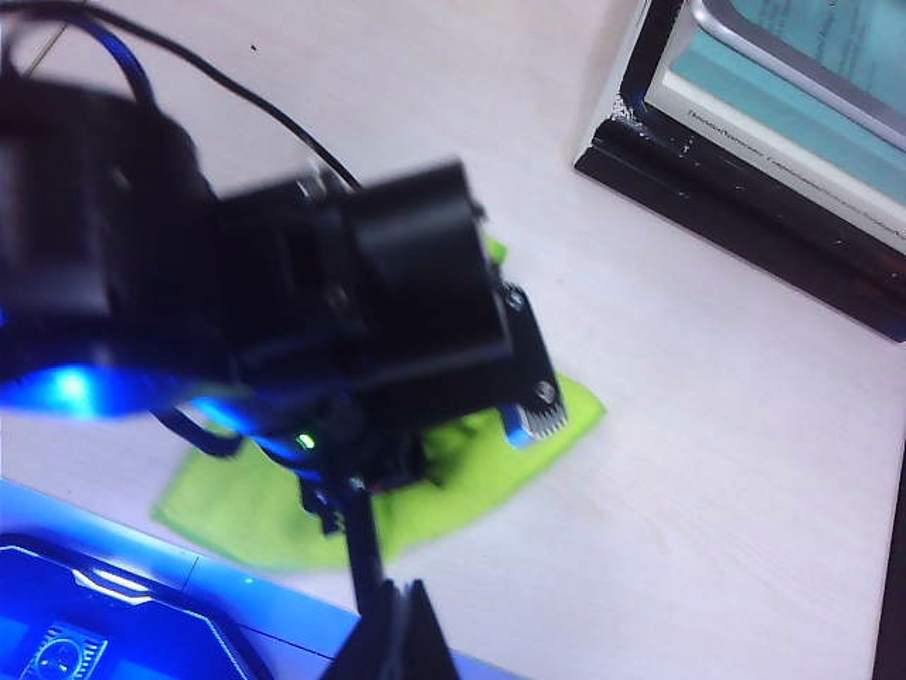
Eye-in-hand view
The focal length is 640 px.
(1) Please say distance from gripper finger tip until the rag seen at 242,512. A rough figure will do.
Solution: 0.28 m.
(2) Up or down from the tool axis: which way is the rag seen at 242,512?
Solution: Down.
